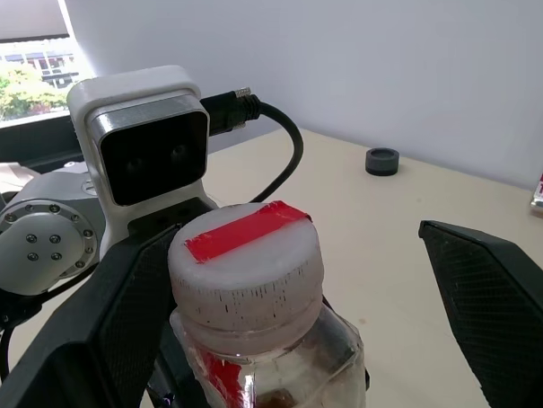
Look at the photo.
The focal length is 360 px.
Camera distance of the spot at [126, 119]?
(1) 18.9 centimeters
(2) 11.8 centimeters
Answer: 2
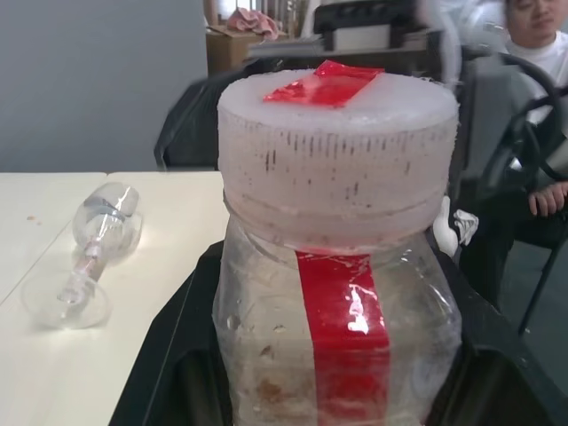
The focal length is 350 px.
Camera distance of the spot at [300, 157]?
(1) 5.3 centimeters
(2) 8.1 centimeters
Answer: 1
